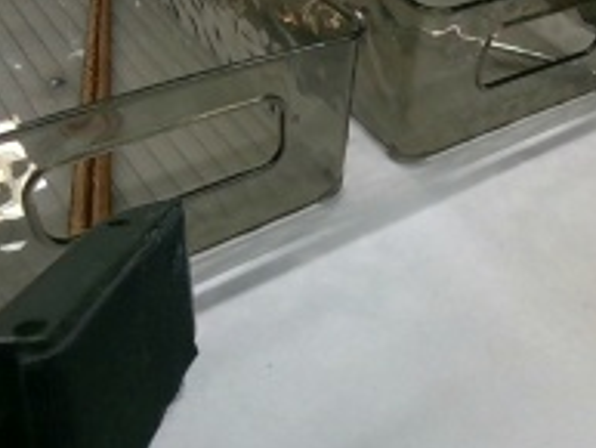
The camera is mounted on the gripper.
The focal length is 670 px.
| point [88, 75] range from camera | 32.8 centimetres. |
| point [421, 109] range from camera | 27.5 centimetres. |
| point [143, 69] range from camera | 33.9 centimetres. |
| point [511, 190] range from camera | 28.7 centimetres. |
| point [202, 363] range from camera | 22.3 centimetres. |
